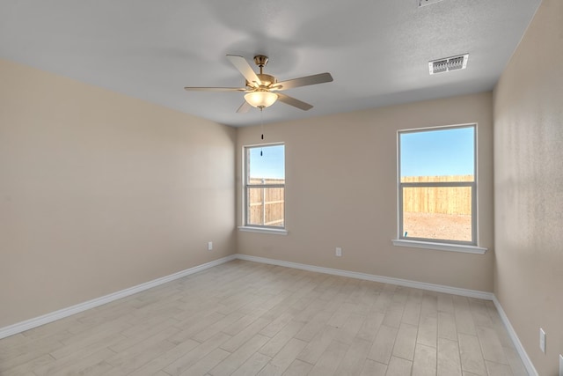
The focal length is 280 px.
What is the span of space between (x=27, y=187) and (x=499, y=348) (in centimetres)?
441

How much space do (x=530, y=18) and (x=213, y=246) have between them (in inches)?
180

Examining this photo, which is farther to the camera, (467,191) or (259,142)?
(259,142)

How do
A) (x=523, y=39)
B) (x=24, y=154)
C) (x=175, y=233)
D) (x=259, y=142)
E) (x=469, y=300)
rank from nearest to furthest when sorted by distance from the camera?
(x=523, y=39), (x=24, y=154), (x=469, y=300), (x=175, y=233), (x=259, y=142)

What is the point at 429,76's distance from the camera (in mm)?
2832

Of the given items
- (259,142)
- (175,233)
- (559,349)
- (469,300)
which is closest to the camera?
(559,349)

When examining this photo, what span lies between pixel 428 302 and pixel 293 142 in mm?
2956

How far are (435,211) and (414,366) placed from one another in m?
2.14

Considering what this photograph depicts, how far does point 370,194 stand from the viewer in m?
3.97

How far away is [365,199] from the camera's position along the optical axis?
401 centimetres

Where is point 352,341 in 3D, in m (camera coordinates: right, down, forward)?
(0.62, 1.33, 2.40)

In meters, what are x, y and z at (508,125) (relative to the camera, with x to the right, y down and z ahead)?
(2.09, -0.58, 2.54)

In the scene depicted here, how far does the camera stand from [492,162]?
3.24 meters

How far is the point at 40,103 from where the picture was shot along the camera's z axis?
8.85 feet

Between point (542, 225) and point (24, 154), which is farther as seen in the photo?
point (24, 154)

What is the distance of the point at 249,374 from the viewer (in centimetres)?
197

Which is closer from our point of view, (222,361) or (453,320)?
(222,361)

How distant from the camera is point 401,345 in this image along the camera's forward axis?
2338 millimetres

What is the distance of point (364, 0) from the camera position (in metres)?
1.70

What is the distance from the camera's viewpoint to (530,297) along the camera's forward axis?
1966 mm

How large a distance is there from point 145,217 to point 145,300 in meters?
1.04

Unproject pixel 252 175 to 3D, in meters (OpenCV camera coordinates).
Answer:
(-0.54, -0.23, 5.23)

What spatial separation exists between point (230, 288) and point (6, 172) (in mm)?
2603
